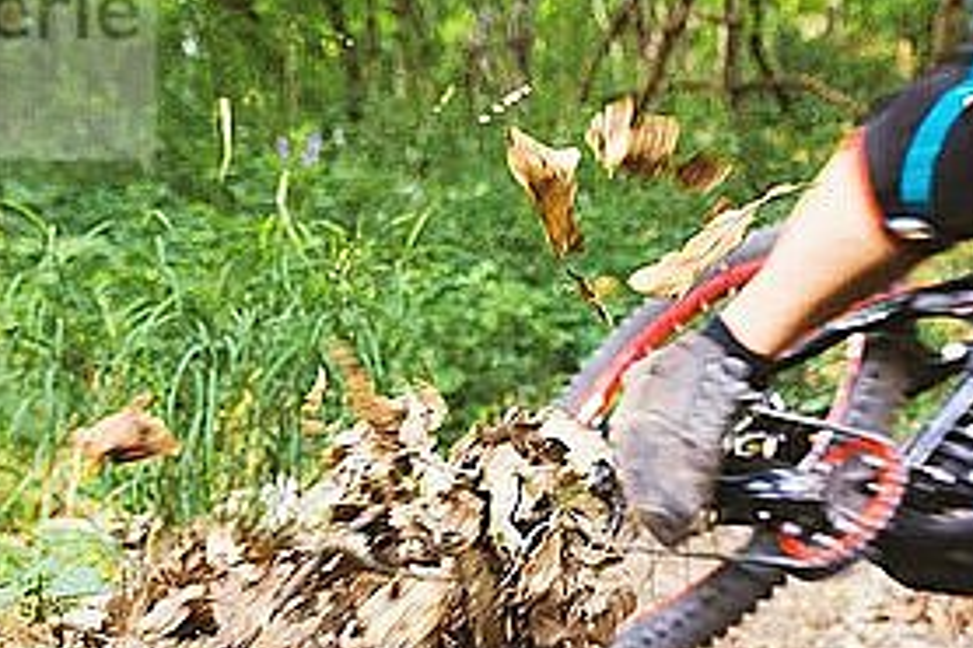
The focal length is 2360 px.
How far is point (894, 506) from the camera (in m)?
2.081
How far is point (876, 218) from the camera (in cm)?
191.2
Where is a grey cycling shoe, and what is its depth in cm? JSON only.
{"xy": [677, 432], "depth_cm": 203.0}
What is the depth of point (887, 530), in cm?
208.4
